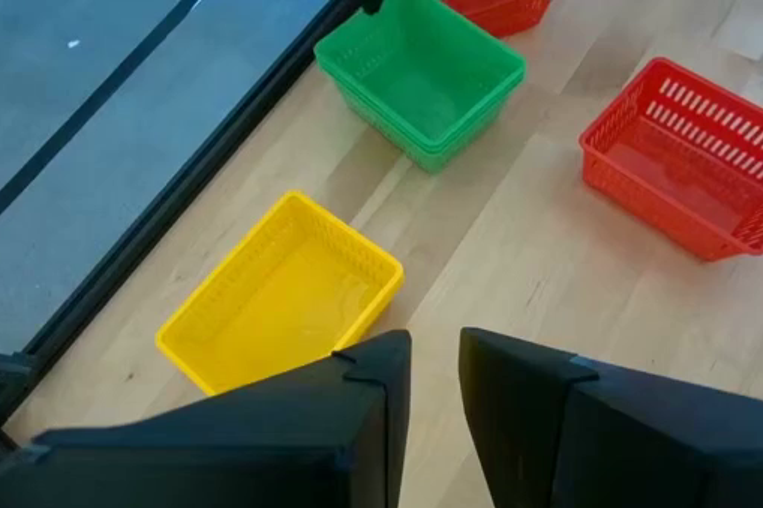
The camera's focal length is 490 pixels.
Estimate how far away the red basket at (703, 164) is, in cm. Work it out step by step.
True span ≈ 12.6 cm
Edge pixels: (656, 227), (741, 99)
Span in the image = √((741 - 656)² + (227 - 99)²) = 154 px
Distance from the camera = focal length · true span / span in the image = 490 · 12.6 / 154 = 40.1 cm
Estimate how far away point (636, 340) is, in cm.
37.8
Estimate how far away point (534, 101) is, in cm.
47.5
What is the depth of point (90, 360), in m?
0.41
